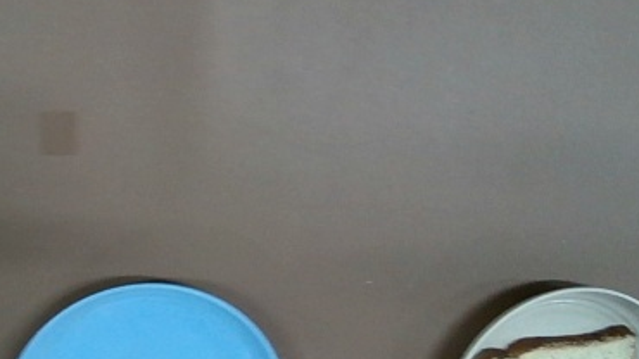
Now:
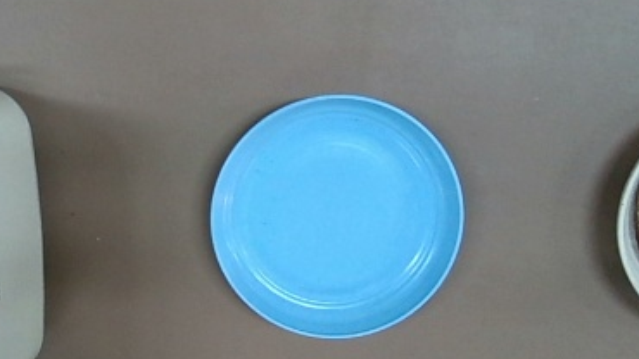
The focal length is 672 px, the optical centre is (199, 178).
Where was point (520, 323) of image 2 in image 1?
out of view
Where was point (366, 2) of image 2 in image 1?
[190, 175]
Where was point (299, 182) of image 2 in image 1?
out of view
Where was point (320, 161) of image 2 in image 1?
[134, 347]
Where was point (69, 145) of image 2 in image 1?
out of view
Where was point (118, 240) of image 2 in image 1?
out of view
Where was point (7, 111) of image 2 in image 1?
out of view
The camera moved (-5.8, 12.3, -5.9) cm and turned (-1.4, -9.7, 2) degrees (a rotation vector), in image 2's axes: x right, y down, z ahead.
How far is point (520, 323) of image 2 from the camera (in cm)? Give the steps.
Same point in image 1: out of view, so can't triangulate
Depth by eye: about 55.9 cm
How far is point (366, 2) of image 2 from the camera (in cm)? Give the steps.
Same point in image 1: (190, 175)
Lens distortion: small
With the camera's turn undone = (190, 175) rotated by (1.4, 9.7, -2) degrees = (304, 157)
Parallax in y = 157 - 2 = 155 px
Pixels from centre = 157 - 178 = -21 px
Depth = (focal length * move down - pixels from centre * move ahead) / parallax = (672 * 12.3 - (-21) * (-5.9)) / 155 = (8265.6 - 123.9) / 155 = 8141.7 / 155 = 52.5 cm
